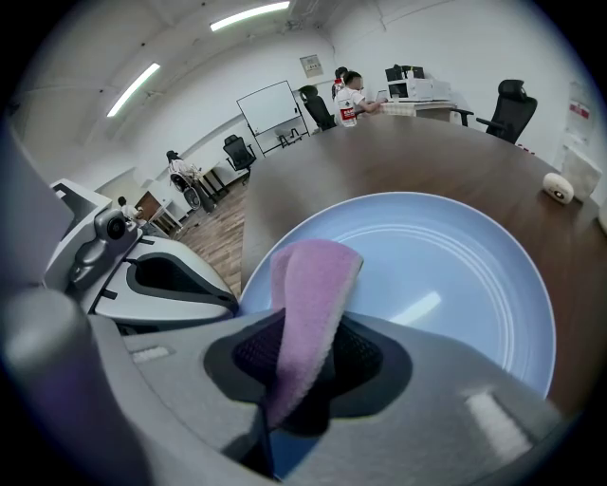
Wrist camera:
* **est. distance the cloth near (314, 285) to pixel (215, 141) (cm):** 433.1
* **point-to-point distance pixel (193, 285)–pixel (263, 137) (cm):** 397.9
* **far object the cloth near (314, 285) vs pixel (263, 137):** pixel (263, 137)
